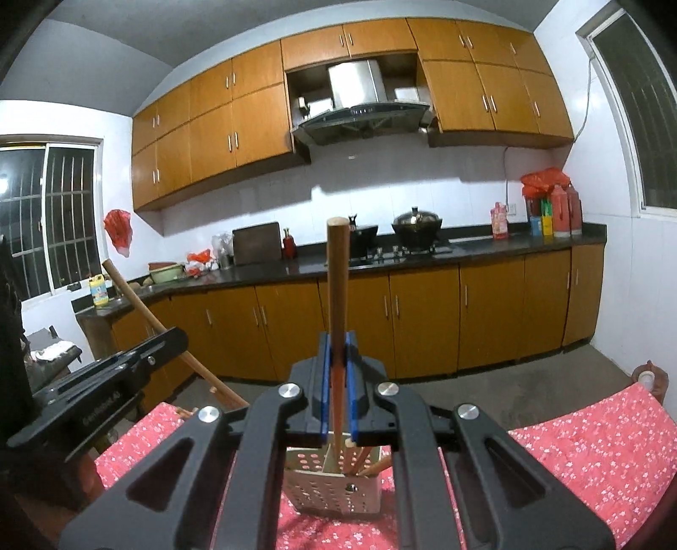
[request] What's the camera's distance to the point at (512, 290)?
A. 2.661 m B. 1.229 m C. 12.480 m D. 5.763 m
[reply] B.
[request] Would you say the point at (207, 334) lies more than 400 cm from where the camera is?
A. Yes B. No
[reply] B.
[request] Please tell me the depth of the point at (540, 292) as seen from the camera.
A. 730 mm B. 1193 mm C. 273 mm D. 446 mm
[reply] B.
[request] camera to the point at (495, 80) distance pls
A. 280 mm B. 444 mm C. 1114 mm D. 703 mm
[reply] C.
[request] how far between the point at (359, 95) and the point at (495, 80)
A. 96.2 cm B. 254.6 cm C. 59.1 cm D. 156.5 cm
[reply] A.
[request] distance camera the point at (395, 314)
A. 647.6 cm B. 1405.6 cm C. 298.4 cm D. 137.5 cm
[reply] D.
